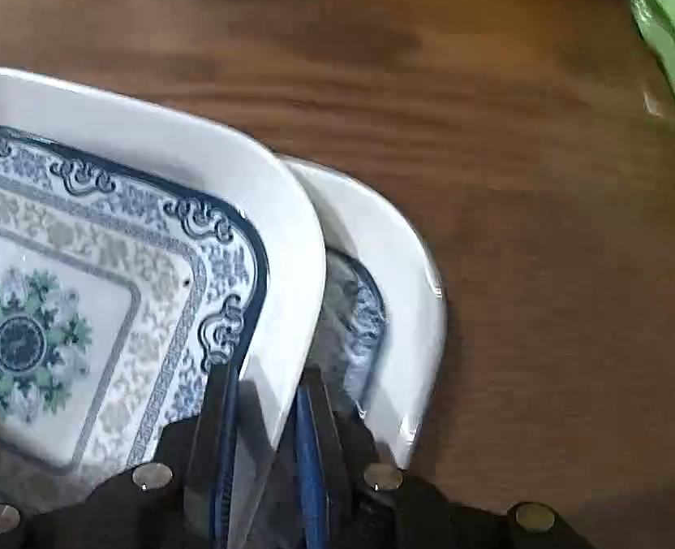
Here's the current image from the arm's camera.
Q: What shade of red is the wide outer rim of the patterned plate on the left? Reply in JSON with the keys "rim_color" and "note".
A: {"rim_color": "white", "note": "The wide outer rim is not red; it is white."}
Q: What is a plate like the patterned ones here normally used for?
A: It is normally used for serving or eating food.
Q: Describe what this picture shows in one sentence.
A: A gripper with dark jaws is at the edge of two overlapping white plates with blue patterns on a brown wood-grain surface, with something shiny and green in the top right corner.
Q: Say the depth of the point at (511, 152). Reply in plain English.
A: The camera sees the point at (511, 152) at a depth of 174 millimeters.
